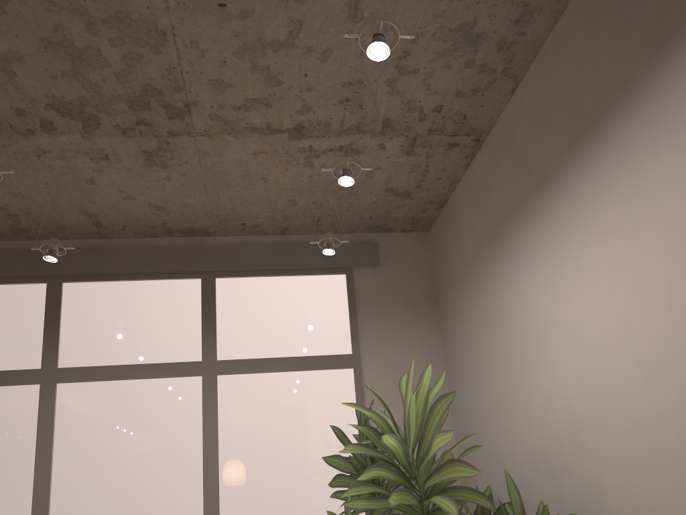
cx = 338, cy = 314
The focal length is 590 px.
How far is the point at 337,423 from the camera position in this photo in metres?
3.95

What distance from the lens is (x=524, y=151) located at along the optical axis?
2.79m

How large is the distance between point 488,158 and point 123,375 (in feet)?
8.64

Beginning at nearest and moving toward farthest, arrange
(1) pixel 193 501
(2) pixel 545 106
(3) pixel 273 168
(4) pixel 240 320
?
(2) pixel 545 106
(3) pixel 273 168
(1) pixel 193 501
(4) pixel 240 320

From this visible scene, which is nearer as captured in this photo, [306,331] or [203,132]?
[203,132]

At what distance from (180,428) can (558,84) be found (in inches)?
115

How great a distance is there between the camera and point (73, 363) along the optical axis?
3.86 metres

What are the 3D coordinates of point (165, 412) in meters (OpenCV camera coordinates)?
(-1.13, 0.63, 3.84)

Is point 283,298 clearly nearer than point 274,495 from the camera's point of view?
No

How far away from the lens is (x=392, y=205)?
3960 millimetres

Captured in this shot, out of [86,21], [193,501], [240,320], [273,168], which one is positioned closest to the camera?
[86,21]

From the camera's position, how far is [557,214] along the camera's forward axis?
251 cm

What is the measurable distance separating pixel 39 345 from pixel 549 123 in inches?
131

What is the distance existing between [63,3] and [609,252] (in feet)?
7.20

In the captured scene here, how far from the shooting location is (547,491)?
8.86 feet

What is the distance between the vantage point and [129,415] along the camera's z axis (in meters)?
3.81

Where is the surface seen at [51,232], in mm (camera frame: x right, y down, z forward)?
(-1931, -555, 3974)

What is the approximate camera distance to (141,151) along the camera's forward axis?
3.13 meters

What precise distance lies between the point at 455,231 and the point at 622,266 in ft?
5.92

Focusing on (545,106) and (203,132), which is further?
(203,132)

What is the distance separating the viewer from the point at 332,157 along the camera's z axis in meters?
3.33

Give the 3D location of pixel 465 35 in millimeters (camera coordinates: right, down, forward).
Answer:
(535, -1172, 2480)

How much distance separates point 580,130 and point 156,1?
168 centimetres
